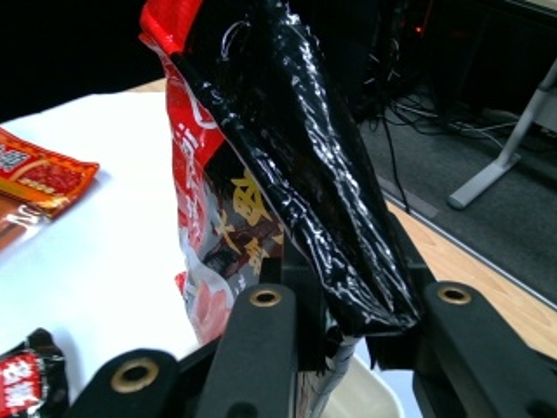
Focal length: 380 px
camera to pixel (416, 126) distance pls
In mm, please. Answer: Roughly 1801 mm from the viewpoint.
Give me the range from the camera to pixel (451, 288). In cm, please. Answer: 7 cm, roughly.
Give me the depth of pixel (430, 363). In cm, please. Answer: 7 cm, roughly.
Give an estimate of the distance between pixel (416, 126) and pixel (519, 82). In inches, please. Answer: Estimated: 20 in.
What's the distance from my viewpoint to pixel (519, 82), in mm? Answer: Depth: 1714 mm.
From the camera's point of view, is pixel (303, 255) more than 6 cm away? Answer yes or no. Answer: yes
